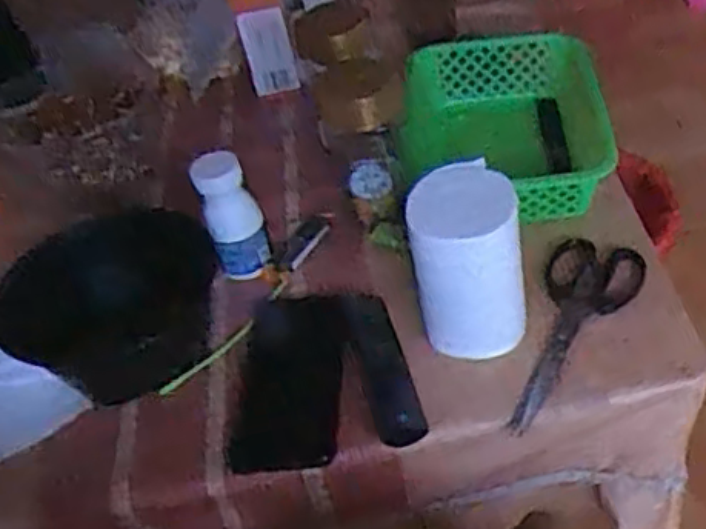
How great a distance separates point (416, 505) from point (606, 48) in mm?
1241

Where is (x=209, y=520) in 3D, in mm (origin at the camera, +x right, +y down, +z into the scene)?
(-104, 190, 653)

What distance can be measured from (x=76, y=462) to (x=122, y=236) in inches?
6.96

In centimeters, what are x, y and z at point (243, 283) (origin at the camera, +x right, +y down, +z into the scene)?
(-9.1, 1.6, 74.9)

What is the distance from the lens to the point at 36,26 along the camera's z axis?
106.1 centimetres

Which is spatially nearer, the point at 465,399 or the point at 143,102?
the point at 465,399

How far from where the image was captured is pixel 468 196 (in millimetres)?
588

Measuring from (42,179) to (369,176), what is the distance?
34.0cm

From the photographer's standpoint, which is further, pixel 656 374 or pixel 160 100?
pixel 160 100

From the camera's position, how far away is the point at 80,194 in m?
0.881

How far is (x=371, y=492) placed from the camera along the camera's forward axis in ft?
2.101

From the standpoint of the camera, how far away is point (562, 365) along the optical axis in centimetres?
62.0

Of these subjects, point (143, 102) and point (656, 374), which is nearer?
point (656, 374)

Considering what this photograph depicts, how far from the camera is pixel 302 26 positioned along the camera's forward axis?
0.888m

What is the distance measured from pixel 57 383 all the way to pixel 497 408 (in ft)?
1.126

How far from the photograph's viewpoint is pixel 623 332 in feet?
2.120

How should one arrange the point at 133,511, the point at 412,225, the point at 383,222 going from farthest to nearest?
1. the point at 383,222
2. the point at 133,511
3. the point at 412,225

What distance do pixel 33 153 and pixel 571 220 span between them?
1.685ft

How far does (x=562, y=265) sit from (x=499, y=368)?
117 millimetres

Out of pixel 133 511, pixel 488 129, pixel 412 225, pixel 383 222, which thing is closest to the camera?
pixel 412 225

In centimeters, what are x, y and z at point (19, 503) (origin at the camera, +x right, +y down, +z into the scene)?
(-23.7, 17.2, 65.2)

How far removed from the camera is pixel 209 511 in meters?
0.649

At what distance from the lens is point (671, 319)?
656 mm
